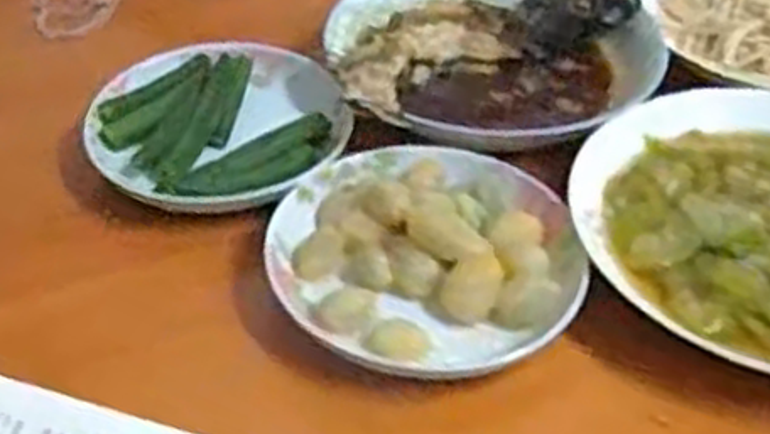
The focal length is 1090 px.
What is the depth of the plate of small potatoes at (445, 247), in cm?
54.5
